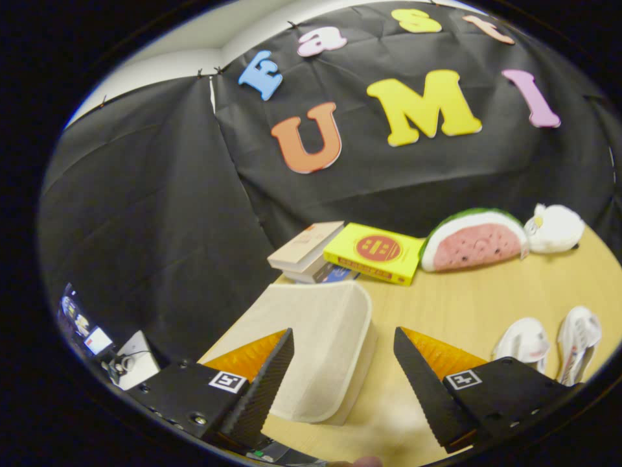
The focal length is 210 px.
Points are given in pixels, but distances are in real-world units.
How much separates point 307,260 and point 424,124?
658mm

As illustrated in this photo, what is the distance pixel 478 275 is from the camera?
37.9 cm

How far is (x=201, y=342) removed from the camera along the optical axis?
82.7 cm

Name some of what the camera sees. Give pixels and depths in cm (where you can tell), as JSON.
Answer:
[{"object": "box", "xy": [317, 343]}, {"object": "wooden tabletop", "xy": [459, 298], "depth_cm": 35.2}]

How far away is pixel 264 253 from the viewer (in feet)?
3.626

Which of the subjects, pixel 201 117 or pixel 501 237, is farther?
pixel 201 117

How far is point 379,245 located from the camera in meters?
0.569

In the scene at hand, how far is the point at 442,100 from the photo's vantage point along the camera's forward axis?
18.10 inches

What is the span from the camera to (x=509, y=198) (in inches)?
18.90

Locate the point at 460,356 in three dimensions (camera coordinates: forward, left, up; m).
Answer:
(0.074, -0.080, -0.082)

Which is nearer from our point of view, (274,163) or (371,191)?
(371,191)

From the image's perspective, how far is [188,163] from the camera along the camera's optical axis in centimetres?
85.3

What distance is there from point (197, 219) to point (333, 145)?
0.725m

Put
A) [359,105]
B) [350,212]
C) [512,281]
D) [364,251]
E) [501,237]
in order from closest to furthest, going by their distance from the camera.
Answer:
[512,281] < [501,237] < [364,251] < [359,105] < [350,212]

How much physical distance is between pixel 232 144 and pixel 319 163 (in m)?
0.521

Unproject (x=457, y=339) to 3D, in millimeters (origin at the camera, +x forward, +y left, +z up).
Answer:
(262, -255, -227)

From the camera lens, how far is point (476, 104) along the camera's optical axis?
0.396m

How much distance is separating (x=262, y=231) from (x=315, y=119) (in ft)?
2.279
